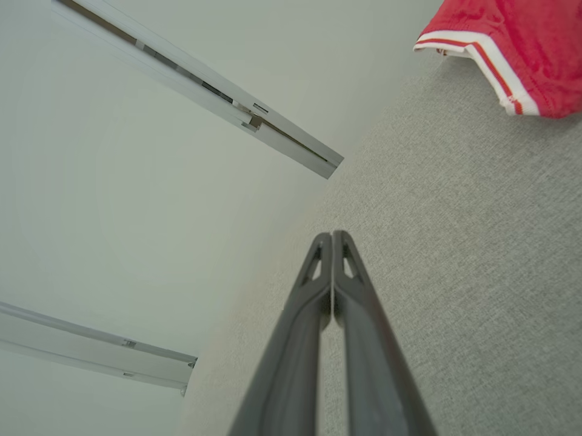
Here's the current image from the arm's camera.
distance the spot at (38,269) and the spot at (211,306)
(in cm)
Between the spot at (38,269) and the spot at (211,306), the distance is 53.7 centimetres.
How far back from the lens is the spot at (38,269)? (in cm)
The depth of the spot at (38,269) is 98.3 centimetres.
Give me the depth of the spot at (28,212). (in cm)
The spot at (28,212) has a depth from the camera of 86.1 centimetres.
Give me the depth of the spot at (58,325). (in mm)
The camera sees the spot at (58,325) at a depth of 1147 millimetres.
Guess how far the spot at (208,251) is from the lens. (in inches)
The spot at (208,251) has a depth from the camera of 37.0 inches.
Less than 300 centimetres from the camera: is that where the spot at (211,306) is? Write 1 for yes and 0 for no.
1
